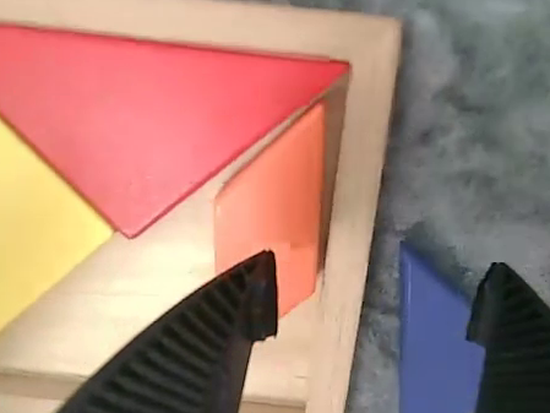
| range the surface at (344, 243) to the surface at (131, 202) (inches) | 2.1 |
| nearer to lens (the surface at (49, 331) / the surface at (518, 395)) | surface at (518, 395) |
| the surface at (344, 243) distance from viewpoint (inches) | 5.3 |
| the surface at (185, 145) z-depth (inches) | 5.2 |
